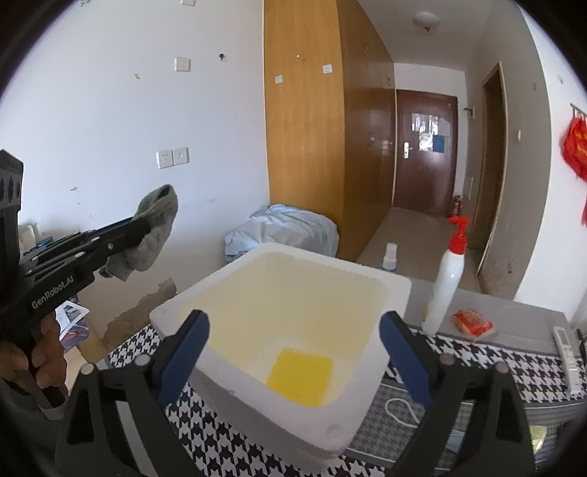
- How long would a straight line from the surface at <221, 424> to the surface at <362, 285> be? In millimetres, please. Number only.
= 235
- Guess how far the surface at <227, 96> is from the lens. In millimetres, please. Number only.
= 1061
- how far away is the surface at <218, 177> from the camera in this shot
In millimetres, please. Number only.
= 1205
